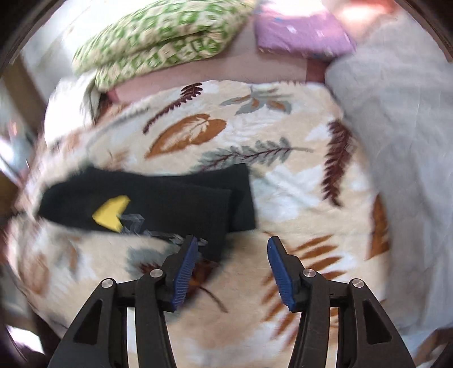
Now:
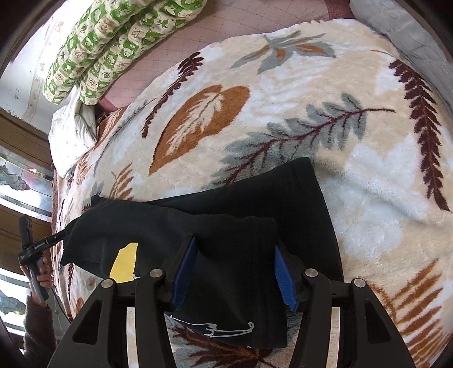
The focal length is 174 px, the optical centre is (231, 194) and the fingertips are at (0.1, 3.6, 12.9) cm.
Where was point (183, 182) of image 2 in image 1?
[169, 168]
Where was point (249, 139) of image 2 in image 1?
[218, 151]
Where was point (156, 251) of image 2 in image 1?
[144, 203]
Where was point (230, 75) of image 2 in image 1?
[217, 110]
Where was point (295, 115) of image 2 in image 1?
[248, 144]
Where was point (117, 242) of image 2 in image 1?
[108, 195]
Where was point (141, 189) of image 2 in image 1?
[135, 167]
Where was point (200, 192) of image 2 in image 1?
[179, 175]
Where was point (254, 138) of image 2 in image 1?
[220, 151]
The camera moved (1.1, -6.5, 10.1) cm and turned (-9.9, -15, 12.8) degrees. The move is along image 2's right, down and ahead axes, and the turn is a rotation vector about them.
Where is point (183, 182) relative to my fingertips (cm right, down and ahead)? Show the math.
In image 1: (169, 168)
Lens distortion: small
Corrected for the turn = (169, 168) rotated by (9.9, 15, -12.8) degrees = (208, 148)
Disparity in y = 148 - 182 = -34 px
Pixels from centre = 148 - 194 = -46 px
Depth = (focal length × move down - pixels from centre × move ahead) / disparity = (174 × (-6.5) - (-46) × 10.1) / (-34) = (-1131 - (-464.6)) / (-34) = -666.4 / (-34) = 19.6 cm
Right of the camera ≈ -5.6 cm
Down from the camera ≈ -1.4 cm
Offset = (right, down, depth) - fingertips = (-5.6, -1.4, 19.6) - (0.1, 3.6, 12.9) = (-5.7, -5.0, 6.7) cm
Between the fingers? no
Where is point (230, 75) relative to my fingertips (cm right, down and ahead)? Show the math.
In image 1: (217, 110)
Lens distortion: too large to triangulate
Depth by eye ≈ 21.6 cm
Right of the camera ≈ -0.1 cm
Down from the camera ≈ -17.8 cm
Offset = (right, down, depth) - fingertips = (-0.1, -17.8, 21.6) - (0.1, 3.6, 12.9) = (-0.2, -21.4, 8.7) cm
Between the fingers? no
